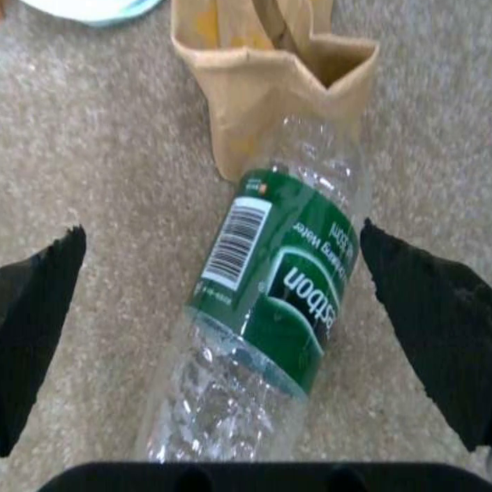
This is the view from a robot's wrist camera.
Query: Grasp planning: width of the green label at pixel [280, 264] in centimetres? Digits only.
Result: 5.5
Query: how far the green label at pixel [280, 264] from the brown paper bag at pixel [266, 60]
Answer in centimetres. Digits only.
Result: 6.7
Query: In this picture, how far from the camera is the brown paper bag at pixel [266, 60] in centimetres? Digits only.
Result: 14.6
